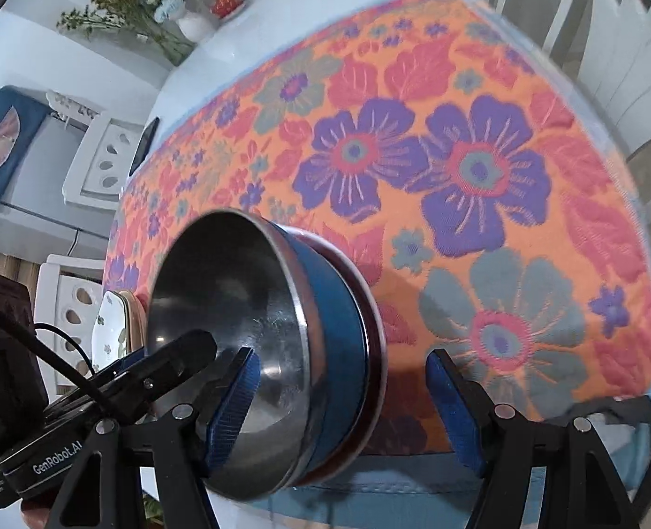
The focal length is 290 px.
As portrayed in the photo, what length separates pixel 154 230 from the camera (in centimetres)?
37.5

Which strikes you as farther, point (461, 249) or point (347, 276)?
point (461, 249)

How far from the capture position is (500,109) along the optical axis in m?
0.155

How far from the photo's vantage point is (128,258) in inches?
16.39

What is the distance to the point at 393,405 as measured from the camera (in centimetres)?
15.4

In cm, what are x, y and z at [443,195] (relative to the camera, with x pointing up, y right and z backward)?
(4.4, 7.4, -16.8)

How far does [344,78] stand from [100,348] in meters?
0.497

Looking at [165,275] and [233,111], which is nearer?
[165,275]

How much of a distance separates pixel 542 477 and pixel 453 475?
0.056 metres

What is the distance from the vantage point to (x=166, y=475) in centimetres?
4.7

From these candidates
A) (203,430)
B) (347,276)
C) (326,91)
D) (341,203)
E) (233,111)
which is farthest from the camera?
(233,111)

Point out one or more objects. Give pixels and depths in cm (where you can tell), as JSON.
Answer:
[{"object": "steel bowl", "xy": [223, 312], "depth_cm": 15.9}, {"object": "blue bowl", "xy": [336, 349]}]

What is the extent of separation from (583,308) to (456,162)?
0.121 meters

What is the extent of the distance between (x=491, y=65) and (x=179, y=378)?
298 millimetres

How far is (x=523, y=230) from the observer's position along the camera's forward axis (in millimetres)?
138

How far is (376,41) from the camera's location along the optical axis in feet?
0.790

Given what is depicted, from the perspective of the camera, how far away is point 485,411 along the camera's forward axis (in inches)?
2.68

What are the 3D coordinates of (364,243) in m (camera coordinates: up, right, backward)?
(0.014, 0.025, -0.190)
